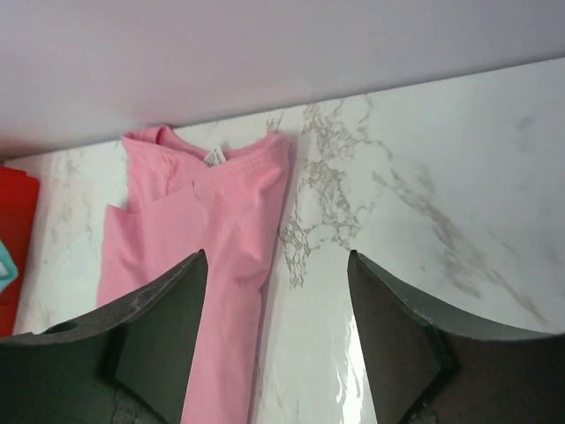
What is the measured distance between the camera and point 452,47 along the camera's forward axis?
0.177 meters

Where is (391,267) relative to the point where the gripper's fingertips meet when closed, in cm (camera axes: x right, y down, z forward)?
(6.9, 1.2, 6.0)

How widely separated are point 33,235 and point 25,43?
0.432 meters

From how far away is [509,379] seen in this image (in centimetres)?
5.0

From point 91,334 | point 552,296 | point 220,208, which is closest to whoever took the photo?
point 91,334

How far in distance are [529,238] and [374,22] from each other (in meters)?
0.131

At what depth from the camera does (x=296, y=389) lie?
23.5cm

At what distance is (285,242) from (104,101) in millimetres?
212

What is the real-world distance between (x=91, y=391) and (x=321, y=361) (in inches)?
7.44

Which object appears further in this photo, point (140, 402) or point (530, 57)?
point (530, 57)

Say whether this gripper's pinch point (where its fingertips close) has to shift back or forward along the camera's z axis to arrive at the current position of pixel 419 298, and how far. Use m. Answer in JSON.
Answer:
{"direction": "back", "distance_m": 0.056}

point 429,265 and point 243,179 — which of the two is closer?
point 429,265

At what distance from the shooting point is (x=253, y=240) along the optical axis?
0.263m

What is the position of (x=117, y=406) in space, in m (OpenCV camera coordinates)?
(-0.033, 0.040, 0.070)

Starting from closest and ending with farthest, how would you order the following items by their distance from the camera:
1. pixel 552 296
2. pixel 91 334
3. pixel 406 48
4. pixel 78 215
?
pixel 91 334
pixel 552 296
pixel 406 48
pixel 78 215

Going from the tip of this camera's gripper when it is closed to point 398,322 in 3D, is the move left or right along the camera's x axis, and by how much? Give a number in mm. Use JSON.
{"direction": "right", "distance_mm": 32}

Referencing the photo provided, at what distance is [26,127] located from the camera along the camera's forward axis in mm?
428

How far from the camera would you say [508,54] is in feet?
0.583

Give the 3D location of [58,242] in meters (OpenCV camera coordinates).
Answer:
(-0.318, 0.042, 0.490)

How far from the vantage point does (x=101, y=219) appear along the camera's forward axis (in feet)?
1.402

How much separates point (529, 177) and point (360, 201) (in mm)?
92

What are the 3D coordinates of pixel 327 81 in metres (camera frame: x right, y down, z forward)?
(0.031, -0.087, 0.230)

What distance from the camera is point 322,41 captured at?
18.6 centimetres

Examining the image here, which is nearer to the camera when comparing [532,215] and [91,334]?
[91,334]

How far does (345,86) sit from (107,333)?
0.213 metres

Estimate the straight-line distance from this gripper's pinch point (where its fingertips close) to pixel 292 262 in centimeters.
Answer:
10.4

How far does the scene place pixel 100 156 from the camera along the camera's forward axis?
0.451m
